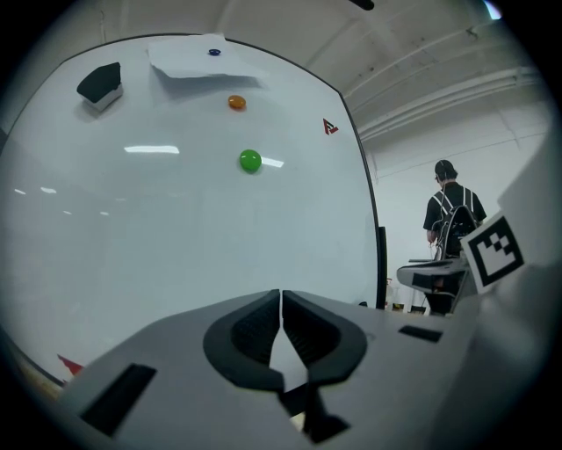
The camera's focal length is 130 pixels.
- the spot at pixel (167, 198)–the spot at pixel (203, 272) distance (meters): 0.092
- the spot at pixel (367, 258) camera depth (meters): 0.283
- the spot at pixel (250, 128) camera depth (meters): 0.179
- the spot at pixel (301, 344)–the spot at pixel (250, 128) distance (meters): 0.268
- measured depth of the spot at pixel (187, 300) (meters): 0.117
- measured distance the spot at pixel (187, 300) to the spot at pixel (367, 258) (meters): 0.354
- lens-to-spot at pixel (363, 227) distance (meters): 0.289
